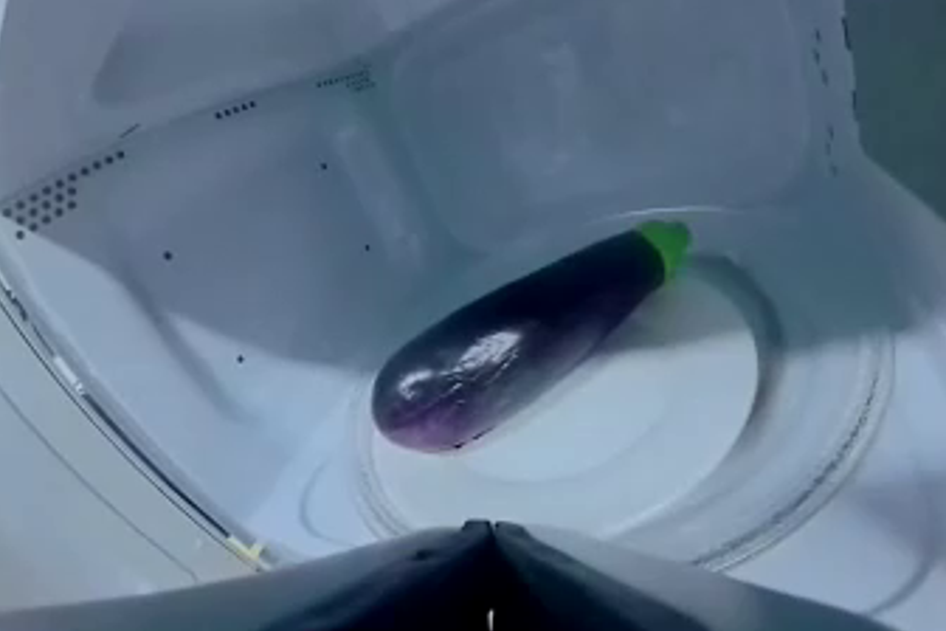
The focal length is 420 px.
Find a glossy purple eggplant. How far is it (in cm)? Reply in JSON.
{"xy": [511, 339], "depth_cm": 16.0}
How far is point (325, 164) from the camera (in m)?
0.262
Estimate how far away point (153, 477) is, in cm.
15.1
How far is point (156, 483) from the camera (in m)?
0.151
